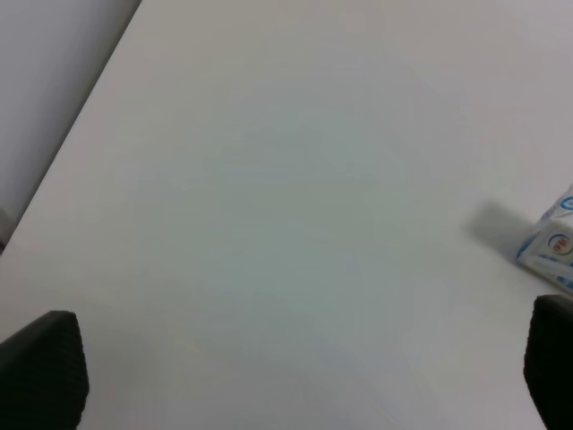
<question>How much farther forward along the tool axis is the carton seen at <554, 243> than the fingertips?</question>
<answer>22.7cm.</answer>
<question>For alignment with the carton seen at <554, 243>, would you move the gripper left or right?</question>
<answer>Right.</answer>
